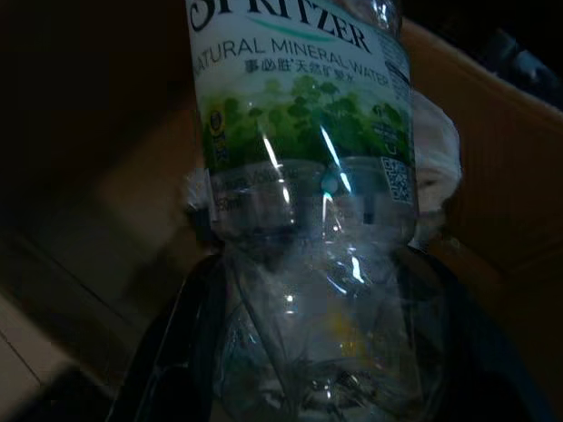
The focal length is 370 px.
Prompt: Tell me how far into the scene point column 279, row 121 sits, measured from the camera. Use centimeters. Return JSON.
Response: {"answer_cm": 7.7}

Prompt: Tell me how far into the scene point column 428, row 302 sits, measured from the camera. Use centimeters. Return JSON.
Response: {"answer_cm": 8.4}

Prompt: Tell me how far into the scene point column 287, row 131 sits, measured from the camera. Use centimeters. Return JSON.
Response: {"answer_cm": 7.7}

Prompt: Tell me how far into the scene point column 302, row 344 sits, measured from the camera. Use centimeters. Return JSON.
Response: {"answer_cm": 8.4}

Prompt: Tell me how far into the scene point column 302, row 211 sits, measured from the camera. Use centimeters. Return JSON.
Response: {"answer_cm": 8.0}

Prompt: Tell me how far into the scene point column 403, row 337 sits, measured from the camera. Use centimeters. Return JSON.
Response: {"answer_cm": 8.4}

